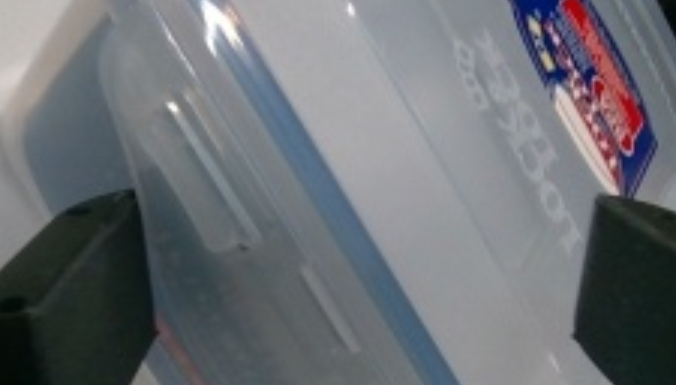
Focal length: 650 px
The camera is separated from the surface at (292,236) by 3.1 inches.
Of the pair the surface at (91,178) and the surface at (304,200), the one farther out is the surface at (91,178).
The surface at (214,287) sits 3.6 inches from the camera.
